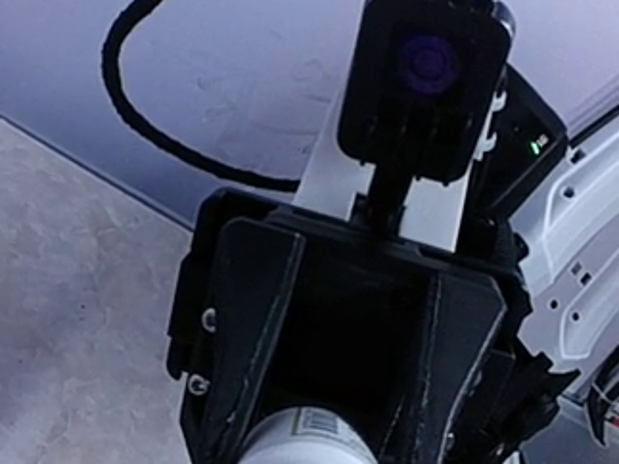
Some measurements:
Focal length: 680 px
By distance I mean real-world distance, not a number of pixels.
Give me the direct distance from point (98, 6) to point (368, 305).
approximately 551 mm
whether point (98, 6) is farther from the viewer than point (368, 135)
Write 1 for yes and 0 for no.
1
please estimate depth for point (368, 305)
approximately 181 mm
